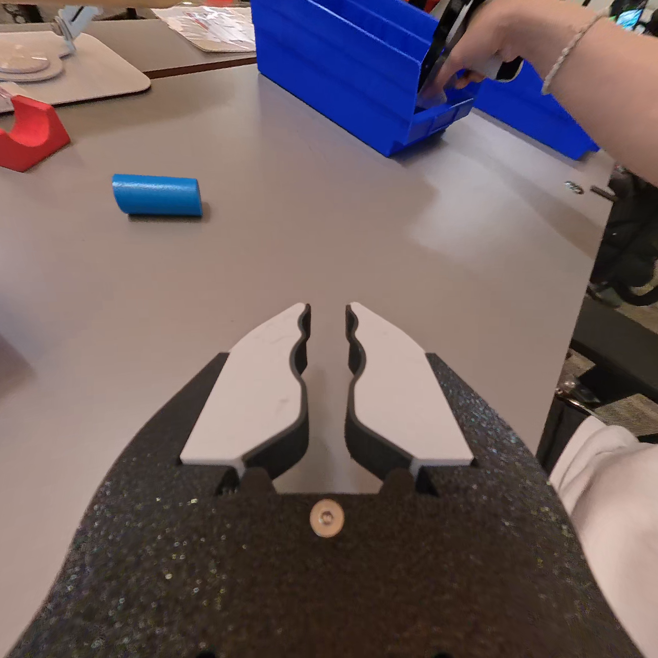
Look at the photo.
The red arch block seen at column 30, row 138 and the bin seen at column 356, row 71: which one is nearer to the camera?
the red arch block
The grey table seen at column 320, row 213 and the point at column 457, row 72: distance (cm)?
29.9 centimetres
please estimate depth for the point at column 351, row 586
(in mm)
41 millimetres
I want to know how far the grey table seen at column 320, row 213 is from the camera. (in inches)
11.5 inches
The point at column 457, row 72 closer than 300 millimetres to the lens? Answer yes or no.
no
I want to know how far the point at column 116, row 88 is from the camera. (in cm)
32.5 centimetres
